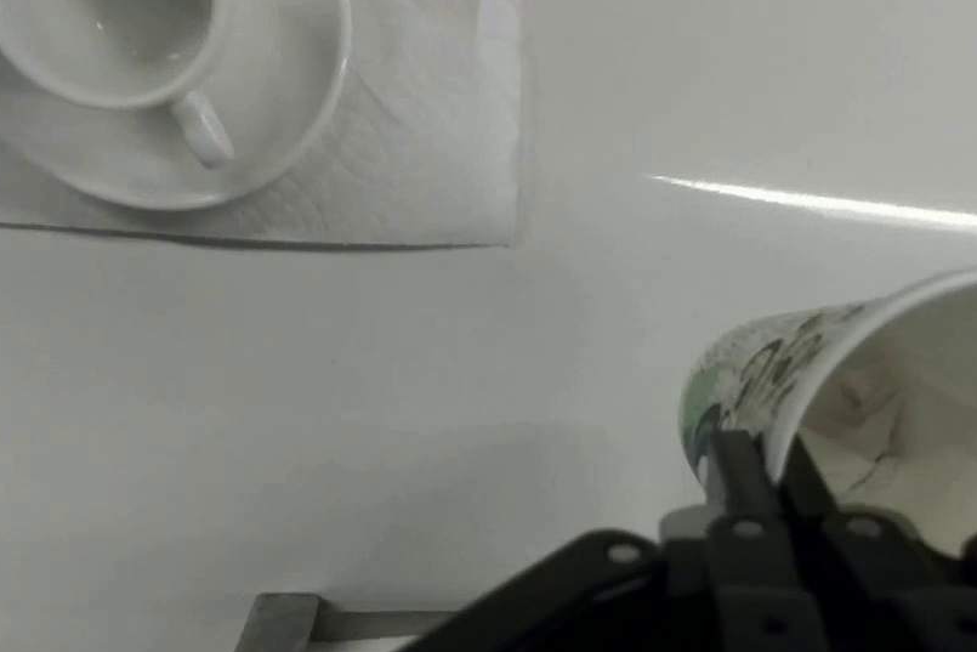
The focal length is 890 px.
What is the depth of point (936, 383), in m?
0.23
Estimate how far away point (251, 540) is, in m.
0.34
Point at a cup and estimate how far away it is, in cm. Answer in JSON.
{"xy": [100, 7], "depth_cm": 26.6}
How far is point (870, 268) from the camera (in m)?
0.34
